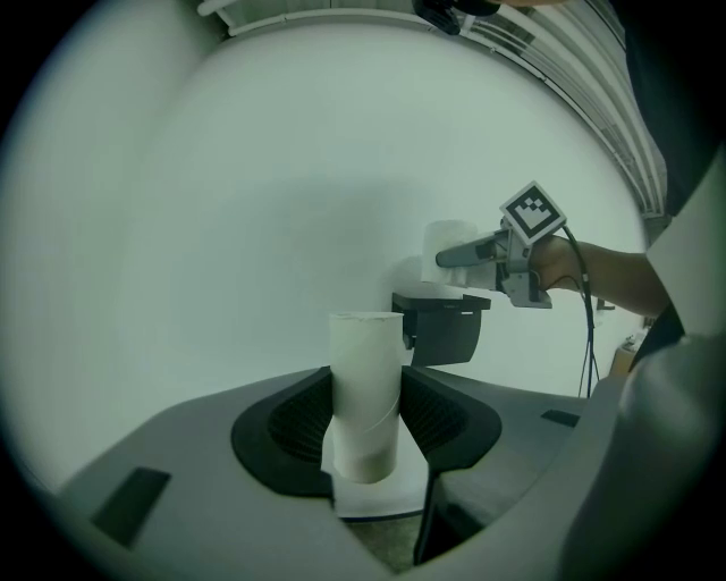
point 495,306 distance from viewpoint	39.5 centimetres
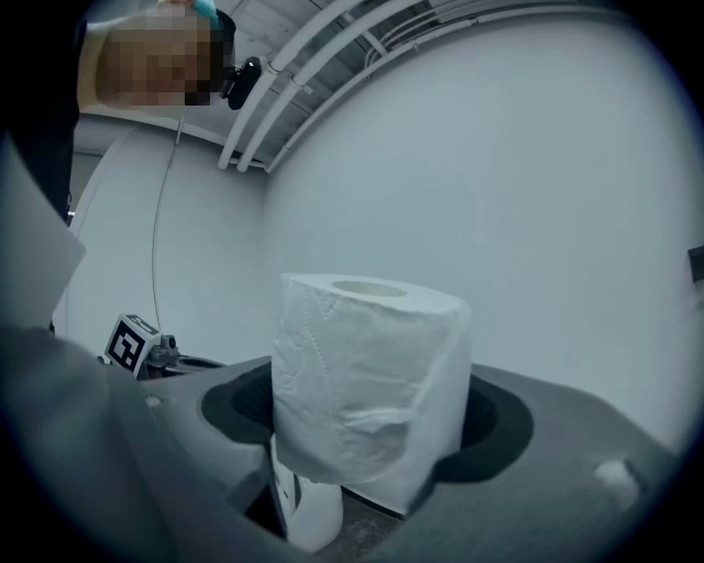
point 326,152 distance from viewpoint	89.5 centimetres
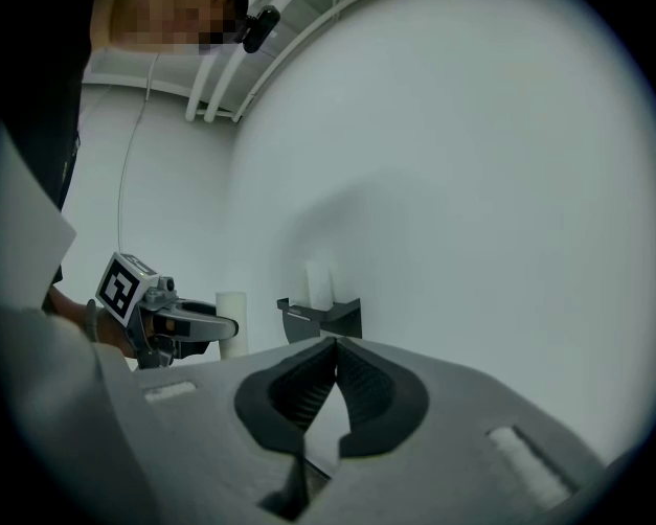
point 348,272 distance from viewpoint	34.3 centimetres
